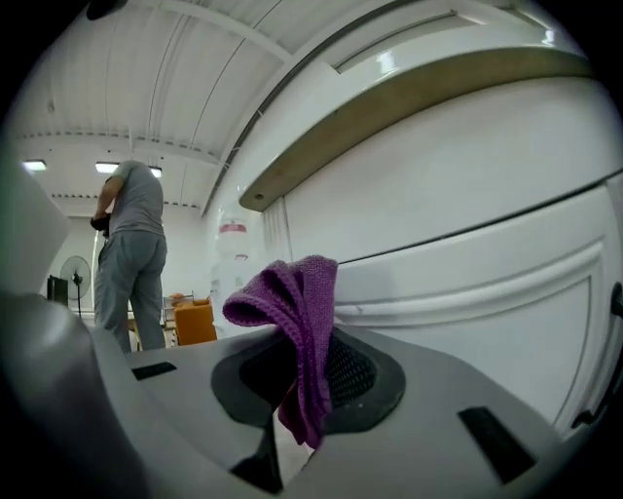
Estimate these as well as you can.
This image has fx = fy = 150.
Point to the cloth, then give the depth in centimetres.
297,331, 8 cm
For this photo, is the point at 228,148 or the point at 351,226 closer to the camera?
The point at 351,226
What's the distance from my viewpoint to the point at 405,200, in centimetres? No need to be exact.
~8 cm
